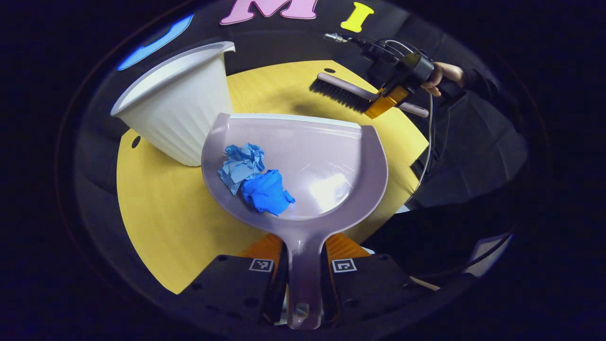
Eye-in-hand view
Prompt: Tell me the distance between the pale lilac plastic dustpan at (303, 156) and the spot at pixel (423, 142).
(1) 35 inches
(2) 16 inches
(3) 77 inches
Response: 2

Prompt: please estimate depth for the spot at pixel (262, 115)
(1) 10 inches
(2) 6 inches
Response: 2

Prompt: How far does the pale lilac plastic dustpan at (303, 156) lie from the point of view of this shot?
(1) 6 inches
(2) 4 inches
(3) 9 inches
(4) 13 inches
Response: 1

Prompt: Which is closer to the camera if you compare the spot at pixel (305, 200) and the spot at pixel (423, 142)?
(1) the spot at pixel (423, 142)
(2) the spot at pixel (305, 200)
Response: 2

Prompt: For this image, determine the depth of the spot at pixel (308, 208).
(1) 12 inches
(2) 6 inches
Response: 2

